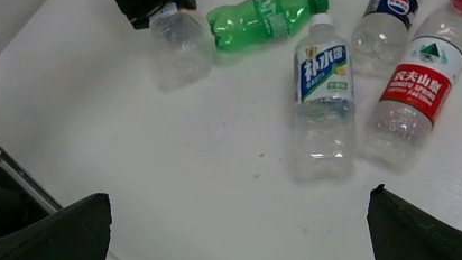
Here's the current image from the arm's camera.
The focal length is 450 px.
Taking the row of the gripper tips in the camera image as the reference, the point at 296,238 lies below it.
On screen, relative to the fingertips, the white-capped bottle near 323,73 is higher.
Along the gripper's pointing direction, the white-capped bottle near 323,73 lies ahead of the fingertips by 0.291 m.
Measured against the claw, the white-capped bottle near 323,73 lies right.
